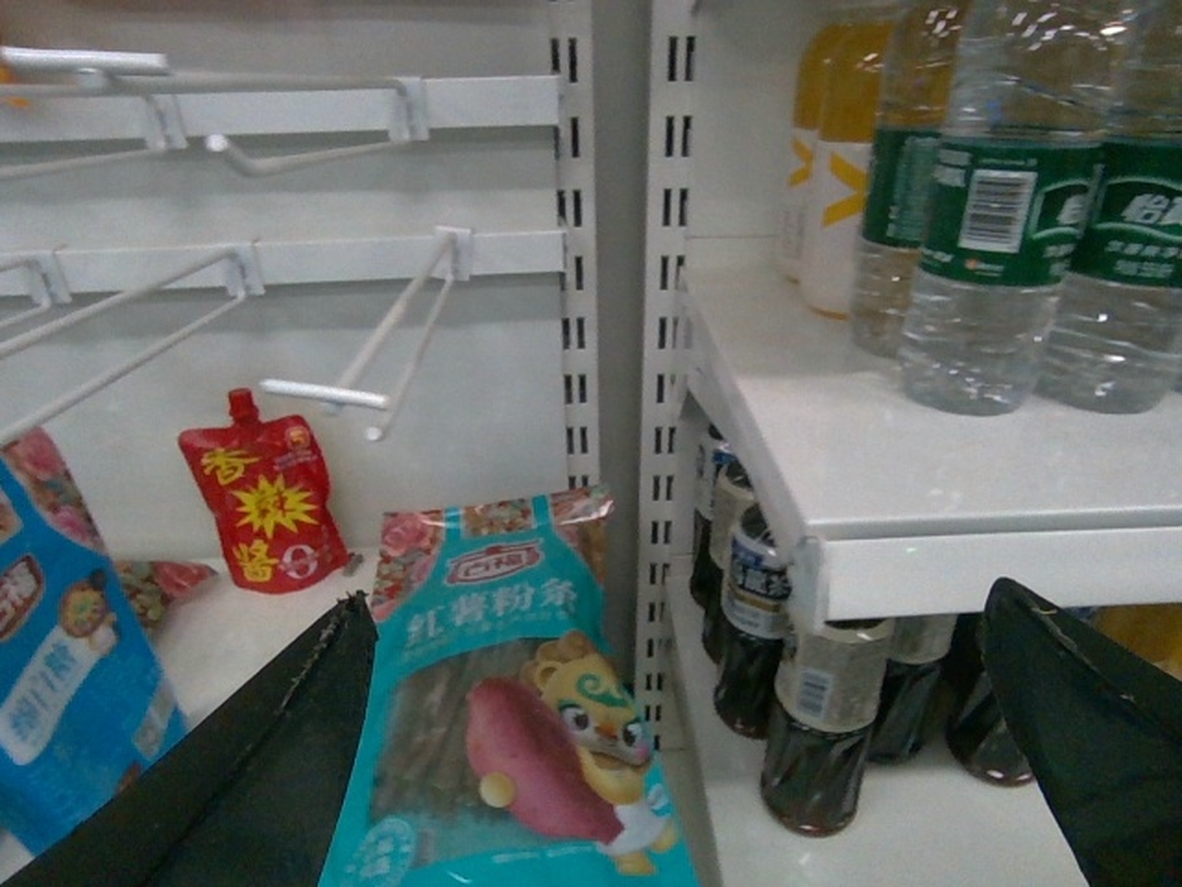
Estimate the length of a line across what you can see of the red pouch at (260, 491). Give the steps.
Actual size ≈ 9.4 cm
Opposite edges: (211, 511), (326, 466)
Size in the image = √((326 - 211)² + (511 - 466)²) = 123 px
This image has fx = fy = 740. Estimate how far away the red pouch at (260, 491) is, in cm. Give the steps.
Distance = focal length × actual size / size in the image = 740 × 9.4 / 123 = 56.6 cm
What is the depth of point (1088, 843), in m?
0.08
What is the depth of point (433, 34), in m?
0.48
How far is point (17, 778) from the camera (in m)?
0.34
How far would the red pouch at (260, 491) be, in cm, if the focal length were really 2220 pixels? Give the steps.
Distance = focal length × actual size / size in the image = 2220 × 9.4 / 123 = 169.7 cm
